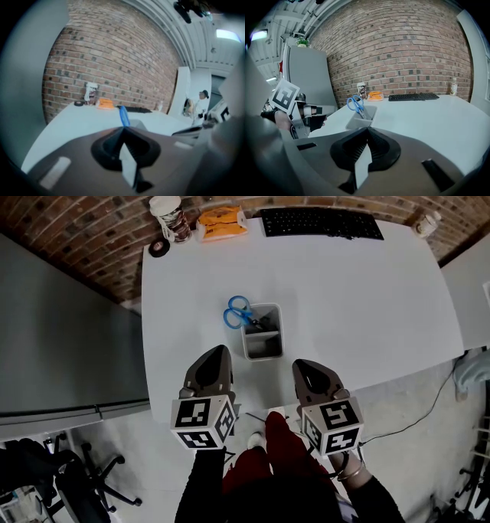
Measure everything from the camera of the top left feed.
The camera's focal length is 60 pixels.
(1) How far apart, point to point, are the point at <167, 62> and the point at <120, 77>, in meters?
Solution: 1.050 meters
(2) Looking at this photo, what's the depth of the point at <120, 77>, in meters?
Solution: 0.550 meters
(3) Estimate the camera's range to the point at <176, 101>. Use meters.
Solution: 1.044 meters
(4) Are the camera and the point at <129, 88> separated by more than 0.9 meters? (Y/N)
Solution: N
